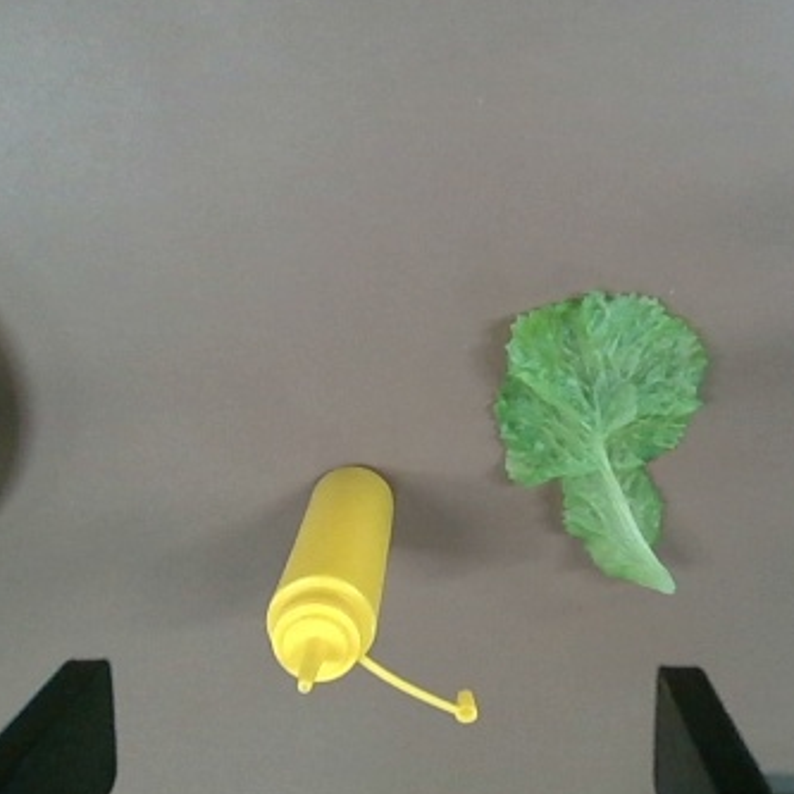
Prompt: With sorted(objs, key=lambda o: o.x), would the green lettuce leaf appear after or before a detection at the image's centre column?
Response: after

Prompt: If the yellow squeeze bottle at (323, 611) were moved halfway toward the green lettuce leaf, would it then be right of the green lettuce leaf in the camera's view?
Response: no

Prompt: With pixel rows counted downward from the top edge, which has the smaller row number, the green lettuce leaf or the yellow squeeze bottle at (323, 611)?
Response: the green lettuce leaf

